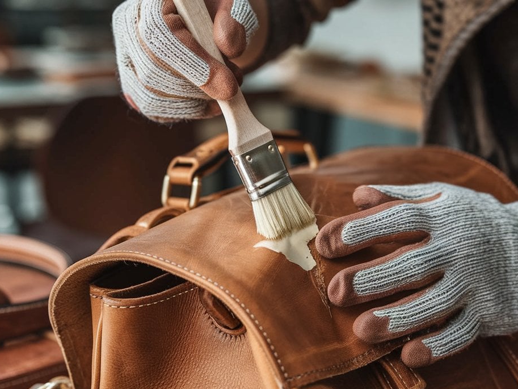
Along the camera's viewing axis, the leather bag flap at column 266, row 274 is 0.688 metres out.
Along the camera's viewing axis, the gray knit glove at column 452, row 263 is 0.744 metres out.
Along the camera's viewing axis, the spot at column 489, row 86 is 1.108 metres out.
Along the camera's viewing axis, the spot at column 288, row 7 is 1.000 metres out.
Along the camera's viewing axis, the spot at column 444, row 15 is 1.027 metres out.
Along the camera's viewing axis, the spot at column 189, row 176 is 0.784 metres out.
